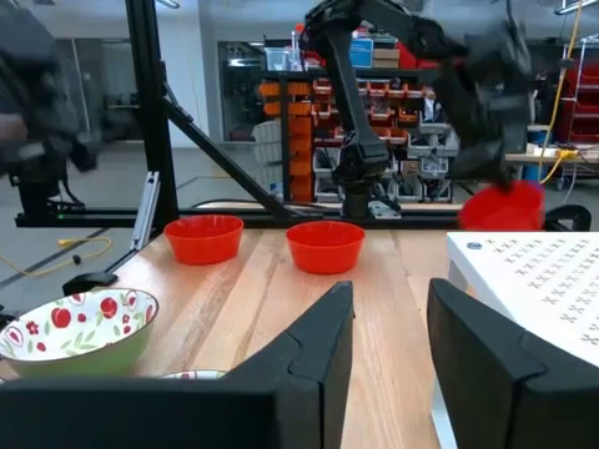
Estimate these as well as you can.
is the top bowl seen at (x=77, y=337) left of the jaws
yes
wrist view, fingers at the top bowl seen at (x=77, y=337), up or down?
down
